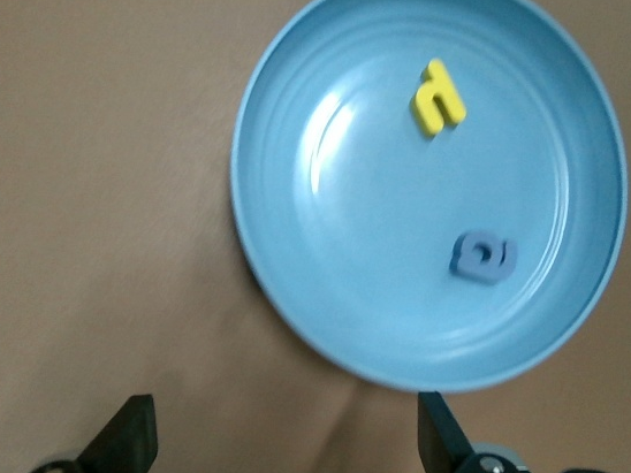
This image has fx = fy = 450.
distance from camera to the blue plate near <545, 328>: 21.7 centimetres
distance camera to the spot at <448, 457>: 11.4 centimetres
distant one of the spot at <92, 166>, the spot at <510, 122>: The spot at <510, 122>
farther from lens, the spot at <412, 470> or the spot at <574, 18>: The spot at <574, 18>
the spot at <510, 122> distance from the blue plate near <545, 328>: 10.7 centimetres
